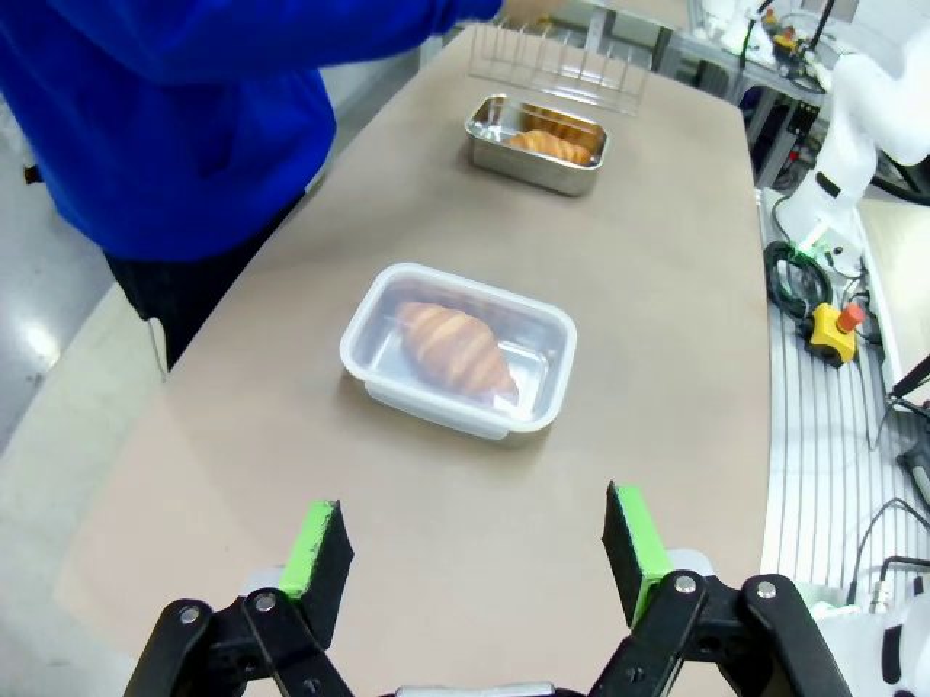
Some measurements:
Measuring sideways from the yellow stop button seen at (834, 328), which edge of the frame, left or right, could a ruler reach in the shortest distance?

Right.

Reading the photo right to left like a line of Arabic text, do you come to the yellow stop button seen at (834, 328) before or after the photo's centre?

Before.

